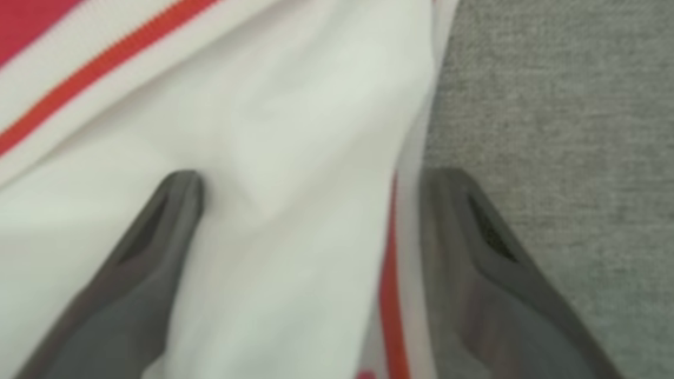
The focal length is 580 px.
Could you estimate how far the surface at (397, 150) is from the camera? No need to be exact.
Roughly 9 cm
Determine whether the surface at (587, 115) is located at a distance greater than 5 cm from the camera.
Yes
how far between the surface at (21, 65) and the surface at (592, 191)
No need to be exact.
Roughly 10 cm
How far is the surface at (397, 150) located from the surface at (255, 166)? No need to be exact.
Roughly 2 cm
So how far away from us is the surface at (255, 166) in this picture? No need to be exact.
Roughly 9 cm
From this vantage point, how far off is the surface at (405, 350)? No need to be exact.
Roughly 9 cm
How far is the surface at (403, 158) from me, looking through this camera? No need to be exact.
Roughly 9 cm
